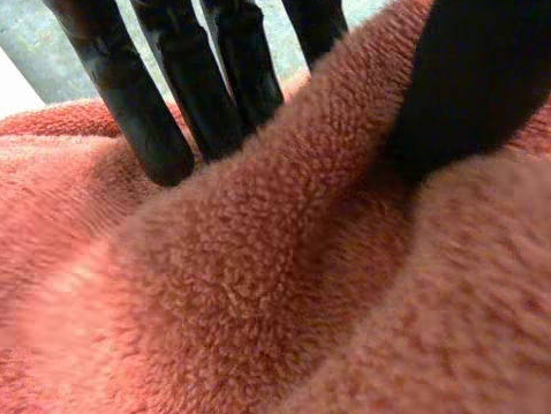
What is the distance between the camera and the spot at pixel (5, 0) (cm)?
approximately 42.4 cm
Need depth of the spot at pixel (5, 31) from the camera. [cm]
approximately 43.0 cm
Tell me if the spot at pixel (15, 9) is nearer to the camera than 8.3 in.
no
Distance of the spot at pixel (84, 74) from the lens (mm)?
approximately 445 mm
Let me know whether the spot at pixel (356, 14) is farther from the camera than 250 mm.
yes
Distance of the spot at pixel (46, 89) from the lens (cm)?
approximately 44.4 cm
